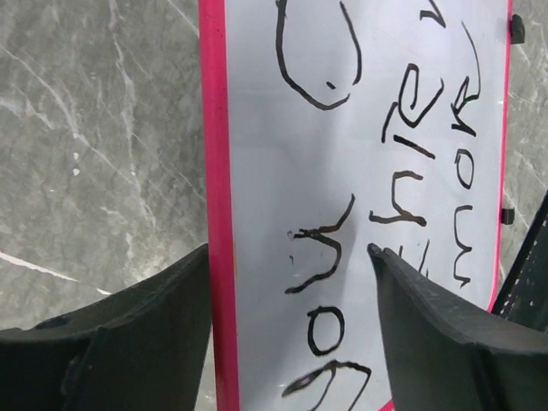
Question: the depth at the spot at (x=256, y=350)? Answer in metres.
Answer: 0.131 metres

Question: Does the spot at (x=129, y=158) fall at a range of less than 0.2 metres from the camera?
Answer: no

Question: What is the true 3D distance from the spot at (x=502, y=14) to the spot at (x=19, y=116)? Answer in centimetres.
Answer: 34.5 centimetres

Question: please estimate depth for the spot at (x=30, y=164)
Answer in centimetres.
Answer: 27.0 centimetres

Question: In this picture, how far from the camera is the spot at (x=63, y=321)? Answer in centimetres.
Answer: 8.4 centimetres

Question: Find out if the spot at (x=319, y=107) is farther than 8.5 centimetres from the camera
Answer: yes

